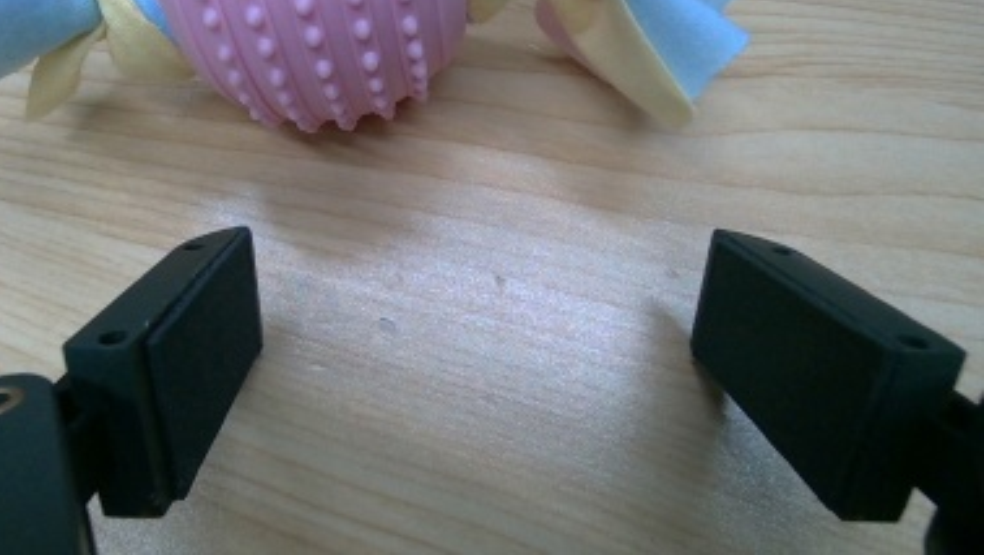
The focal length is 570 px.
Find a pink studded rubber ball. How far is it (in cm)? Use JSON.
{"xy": [318, 14], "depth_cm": 8.5}
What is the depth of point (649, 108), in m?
0.11
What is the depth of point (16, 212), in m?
0.11
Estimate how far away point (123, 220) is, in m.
0.11
